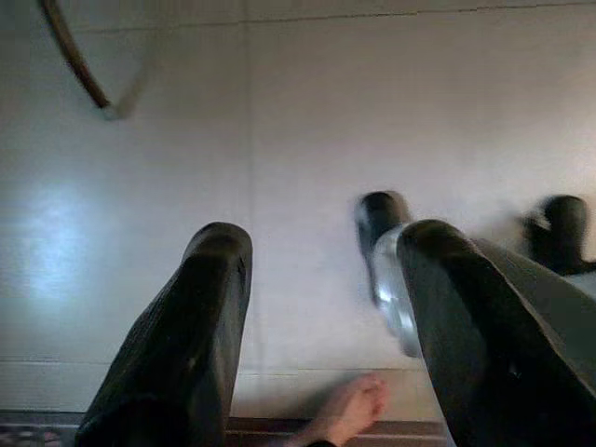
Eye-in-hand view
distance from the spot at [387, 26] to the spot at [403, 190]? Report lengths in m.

Around 0.247 meters

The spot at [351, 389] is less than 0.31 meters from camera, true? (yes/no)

No

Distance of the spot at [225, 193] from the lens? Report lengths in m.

Around 0.618 meters

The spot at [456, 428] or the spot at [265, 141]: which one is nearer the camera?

The spot at [456, 428]

